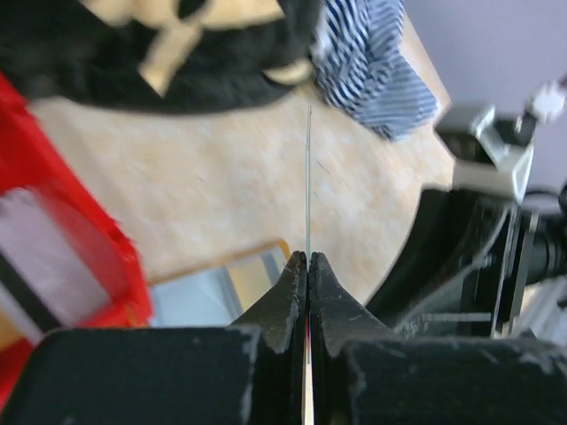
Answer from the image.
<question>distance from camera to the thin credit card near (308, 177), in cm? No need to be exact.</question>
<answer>43cm.</answer>
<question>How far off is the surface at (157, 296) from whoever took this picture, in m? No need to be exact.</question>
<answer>0.31m.</answer>
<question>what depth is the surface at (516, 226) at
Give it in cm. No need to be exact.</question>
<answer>23cm.</answer>
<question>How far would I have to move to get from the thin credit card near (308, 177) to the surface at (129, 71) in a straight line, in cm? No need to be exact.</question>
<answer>20cm.</answer>
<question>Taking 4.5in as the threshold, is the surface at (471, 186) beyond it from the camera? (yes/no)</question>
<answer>Yes.</answer>
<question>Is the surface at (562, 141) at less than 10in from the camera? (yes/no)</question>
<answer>No.</answer>
